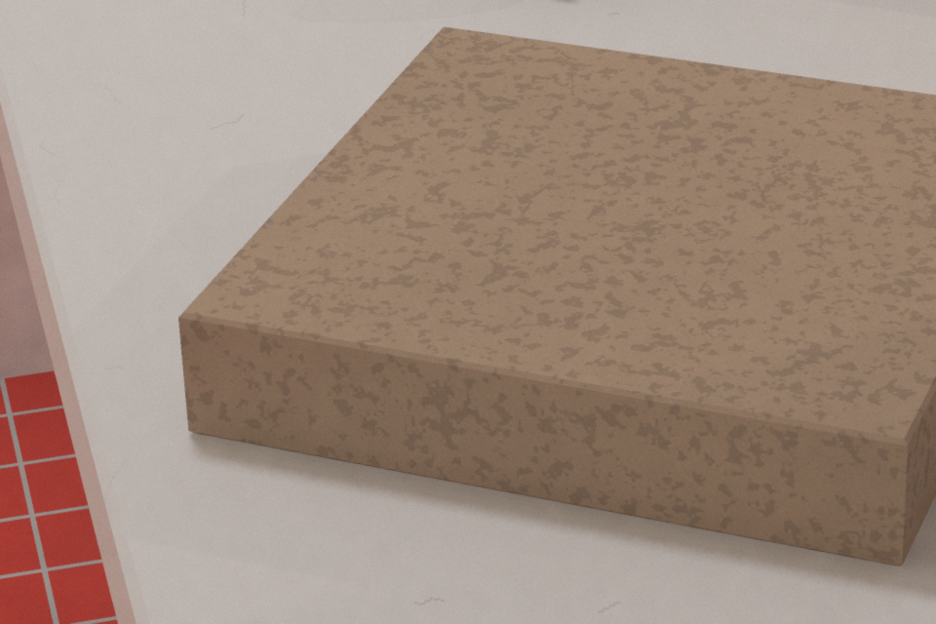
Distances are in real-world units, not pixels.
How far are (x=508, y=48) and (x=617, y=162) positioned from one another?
0.185 feet

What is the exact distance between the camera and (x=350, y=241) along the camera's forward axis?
1.954 ft

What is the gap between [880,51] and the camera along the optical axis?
2.353ft

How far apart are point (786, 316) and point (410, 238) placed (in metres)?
0.07

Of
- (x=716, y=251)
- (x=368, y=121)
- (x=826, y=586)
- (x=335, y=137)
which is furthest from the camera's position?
(x=335, y=137)

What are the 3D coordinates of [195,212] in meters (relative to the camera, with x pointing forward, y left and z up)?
(0.662, 0.056, 0.021)

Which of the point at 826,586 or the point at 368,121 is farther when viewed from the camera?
the point at 368,121

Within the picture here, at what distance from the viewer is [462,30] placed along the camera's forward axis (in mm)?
673

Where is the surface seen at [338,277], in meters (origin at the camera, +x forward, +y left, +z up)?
(0.584, 0.024, 0.006)

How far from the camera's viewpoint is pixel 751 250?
1.928ft

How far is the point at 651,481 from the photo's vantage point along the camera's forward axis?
553 mm

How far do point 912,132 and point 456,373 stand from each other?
0.399ft

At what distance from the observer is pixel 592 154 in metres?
0.62

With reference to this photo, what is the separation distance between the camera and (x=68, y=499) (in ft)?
5.66

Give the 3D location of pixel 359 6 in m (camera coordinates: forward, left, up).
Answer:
(0.747, 0.025, 0.071)

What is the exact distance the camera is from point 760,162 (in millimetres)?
617

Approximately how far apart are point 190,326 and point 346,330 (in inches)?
1.15

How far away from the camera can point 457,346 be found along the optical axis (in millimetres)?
561

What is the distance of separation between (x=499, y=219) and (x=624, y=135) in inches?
1.64

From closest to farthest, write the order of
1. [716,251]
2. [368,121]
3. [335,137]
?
[716,251], [368,121], [335,137]

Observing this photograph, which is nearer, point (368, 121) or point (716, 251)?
point (716, 251)
